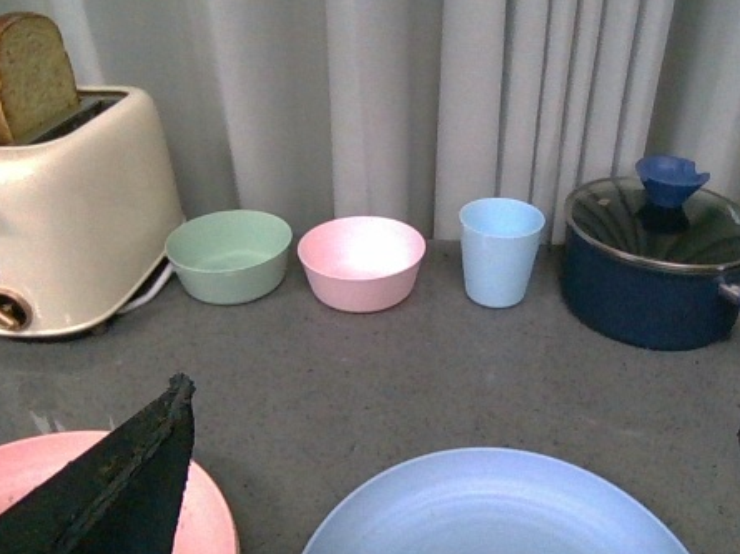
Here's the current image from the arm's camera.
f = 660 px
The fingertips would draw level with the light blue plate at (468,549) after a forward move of 17.3cm.
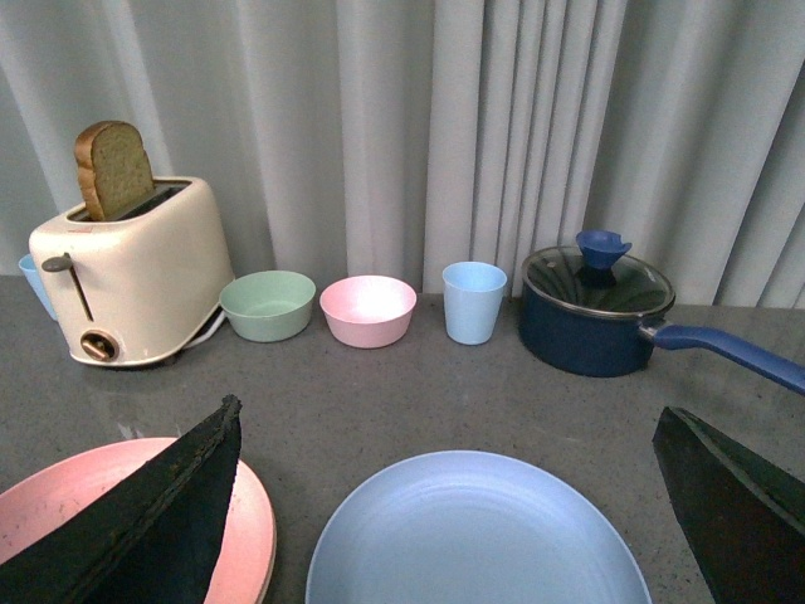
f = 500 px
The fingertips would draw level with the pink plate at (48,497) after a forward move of 18.3cm.
